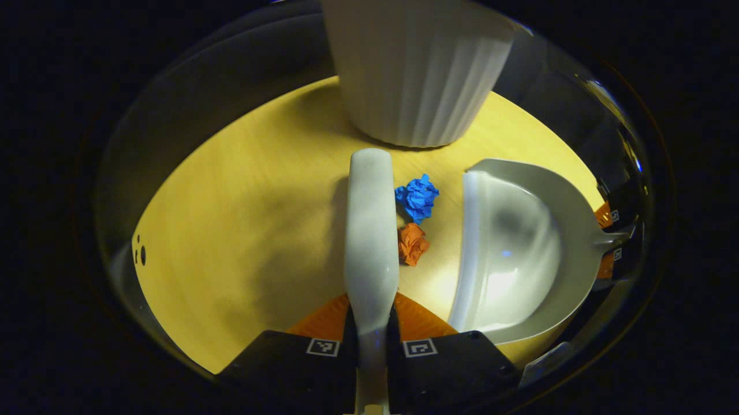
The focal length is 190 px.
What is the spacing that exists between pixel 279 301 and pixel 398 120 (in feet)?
0.848

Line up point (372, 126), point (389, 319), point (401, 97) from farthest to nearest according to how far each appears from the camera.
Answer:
point (372, 126), point (401, 97), point (389, 319)

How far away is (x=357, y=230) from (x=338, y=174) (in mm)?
113

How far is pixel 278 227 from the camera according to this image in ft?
0.633

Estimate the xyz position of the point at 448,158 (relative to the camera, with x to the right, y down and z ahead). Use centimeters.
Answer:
(10.6, -8.0, 22.1)

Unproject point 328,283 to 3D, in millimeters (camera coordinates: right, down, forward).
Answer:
(-41, 83, 172)

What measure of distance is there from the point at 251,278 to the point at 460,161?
1.029ft

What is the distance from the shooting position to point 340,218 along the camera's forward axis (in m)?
0.196

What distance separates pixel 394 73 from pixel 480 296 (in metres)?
0.264

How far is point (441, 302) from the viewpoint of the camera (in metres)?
0.160

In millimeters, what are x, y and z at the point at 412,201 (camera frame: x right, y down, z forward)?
(43, -11, 178)

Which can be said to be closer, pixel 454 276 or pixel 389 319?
pixel 389 319

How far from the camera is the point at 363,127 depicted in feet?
0.692

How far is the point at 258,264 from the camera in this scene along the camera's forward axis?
179 millimetres

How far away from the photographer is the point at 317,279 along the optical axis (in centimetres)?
17.4

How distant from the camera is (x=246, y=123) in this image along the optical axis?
257 mm

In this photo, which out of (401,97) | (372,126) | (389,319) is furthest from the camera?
(372,126)

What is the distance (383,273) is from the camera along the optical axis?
0.359 feet

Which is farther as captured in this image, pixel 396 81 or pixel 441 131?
pixel 441 131

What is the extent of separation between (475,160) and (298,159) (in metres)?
0.240

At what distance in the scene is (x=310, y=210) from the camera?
0.652 feet

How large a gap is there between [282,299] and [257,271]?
0.048m

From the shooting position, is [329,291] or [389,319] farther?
[329,291]
